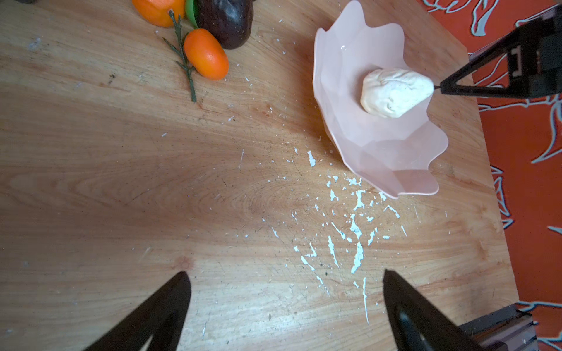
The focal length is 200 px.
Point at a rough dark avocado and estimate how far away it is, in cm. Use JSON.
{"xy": [225, 17], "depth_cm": 18.3}
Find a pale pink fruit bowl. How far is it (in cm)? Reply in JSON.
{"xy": [387, 149], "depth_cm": 31.9}
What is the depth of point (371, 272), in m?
0.273
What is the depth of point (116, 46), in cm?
17.7
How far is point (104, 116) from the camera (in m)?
0.164
